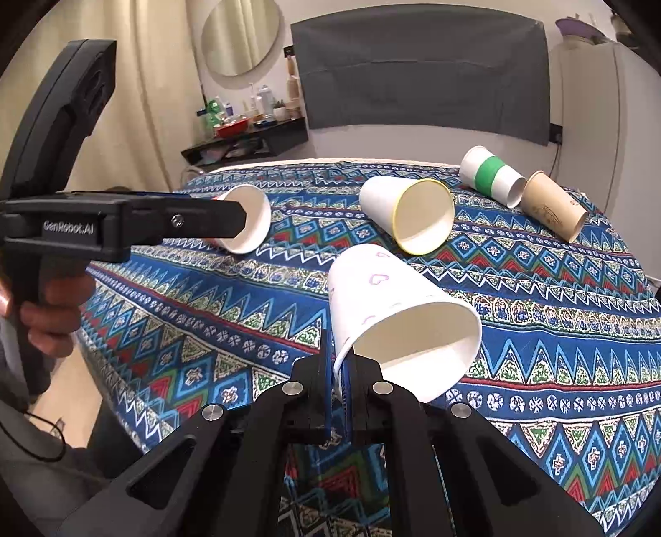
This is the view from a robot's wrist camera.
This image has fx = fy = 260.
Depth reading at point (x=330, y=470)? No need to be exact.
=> approximately 4 inches
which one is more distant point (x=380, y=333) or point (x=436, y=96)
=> point (x=436, y=96)
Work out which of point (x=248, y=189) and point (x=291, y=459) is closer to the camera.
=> point (x=291, y=459)
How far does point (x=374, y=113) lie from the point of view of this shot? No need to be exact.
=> approximately 39 inches
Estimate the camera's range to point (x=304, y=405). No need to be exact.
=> approximately 3 inches
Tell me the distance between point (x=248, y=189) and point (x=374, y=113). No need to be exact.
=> approximately 39 inches
